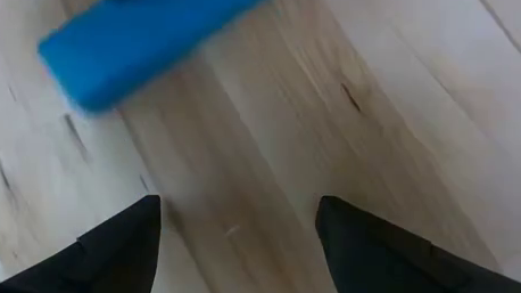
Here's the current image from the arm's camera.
Q: What's the approach distance from the fingertips to the blue block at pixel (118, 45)?
A: 0.02 m or so.
Q: Where do I need to move, side to side and up and down, to be pointing at the blue block?
A: You'd go 0.04 m left and 0.05 m up.
